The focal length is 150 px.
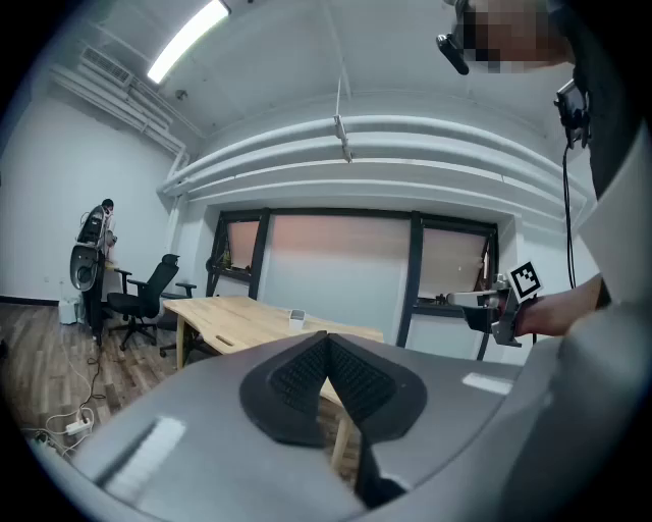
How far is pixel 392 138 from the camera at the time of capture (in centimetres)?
85.5

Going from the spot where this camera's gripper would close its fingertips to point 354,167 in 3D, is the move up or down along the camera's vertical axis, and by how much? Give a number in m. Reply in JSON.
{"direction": "up", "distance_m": 0.823}

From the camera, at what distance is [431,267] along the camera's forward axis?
56.02 inches

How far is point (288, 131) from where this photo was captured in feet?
2.819

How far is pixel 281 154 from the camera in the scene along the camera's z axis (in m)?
1.106

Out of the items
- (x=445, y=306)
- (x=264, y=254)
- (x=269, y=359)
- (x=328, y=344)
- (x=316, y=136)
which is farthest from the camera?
(x=264, y=254)

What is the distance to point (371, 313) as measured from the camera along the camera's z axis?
1.468 metres

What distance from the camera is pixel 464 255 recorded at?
1.316 metres

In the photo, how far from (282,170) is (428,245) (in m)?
1.661

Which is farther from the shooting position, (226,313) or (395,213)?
(395,213)

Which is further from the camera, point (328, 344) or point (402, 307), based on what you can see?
point (402, 307)

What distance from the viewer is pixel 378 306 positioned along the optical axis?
4.780ft

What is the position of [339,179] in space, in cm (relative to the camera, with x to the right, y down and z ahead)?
(14.8, -73.4, 133.8)

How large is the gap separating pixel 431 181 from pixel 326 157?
93.1cm

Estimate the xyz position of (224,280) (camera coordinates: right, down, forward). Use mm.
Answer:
(-1458, 333, 2013)

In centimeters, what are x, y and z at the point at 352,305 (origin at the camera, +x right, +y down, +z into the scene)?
(29.9, 48.4, 152.1)

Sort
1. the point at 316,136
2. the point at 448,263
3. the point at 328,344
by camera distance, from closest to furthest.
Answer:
the point at 328,344 < the point at 316,136 < the point at 448,263

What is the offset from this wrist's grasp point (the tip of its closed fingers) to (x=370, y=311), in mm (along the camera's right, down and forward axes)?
(462, 487, 1361)

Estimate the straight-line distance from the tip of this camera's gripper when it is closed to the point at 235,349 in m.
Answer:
0.682

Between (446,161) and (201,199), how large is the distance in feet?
9.865

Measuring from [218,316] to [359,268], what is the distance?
1279 millimetres

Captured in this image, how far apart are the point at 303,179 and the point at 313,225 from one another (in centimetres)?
51.0

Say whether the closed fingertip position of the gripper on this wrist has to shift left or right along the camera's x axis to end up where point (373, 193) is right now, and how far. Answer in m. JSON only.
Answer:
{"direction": "right", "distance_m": 0.411}

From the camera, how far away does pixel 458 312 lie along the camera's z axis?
3.820ft

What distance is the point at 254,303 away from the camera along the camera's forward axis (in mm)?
1286

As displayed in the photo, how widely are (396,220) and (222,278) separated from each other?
95.42 inches
